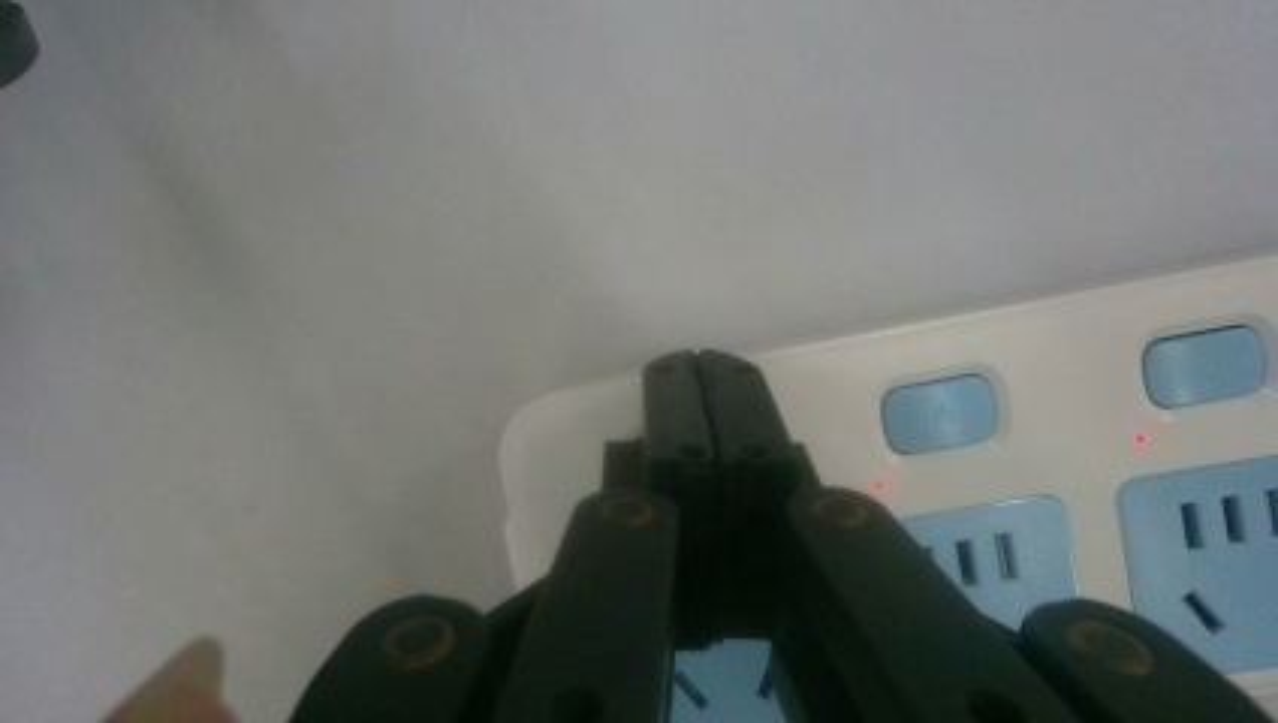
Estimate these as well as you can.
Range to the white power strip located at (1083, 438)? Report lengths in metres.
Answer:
Approximately 0.105 m.
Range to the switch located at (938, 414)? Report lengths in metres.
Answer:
Approximately 0.106 m.
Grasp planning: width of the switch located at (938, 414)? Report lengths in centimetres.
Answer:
Approximately 1.1 cm.
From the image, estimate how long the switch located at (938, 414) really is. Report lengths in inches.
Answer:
Approximately 0.7 in.
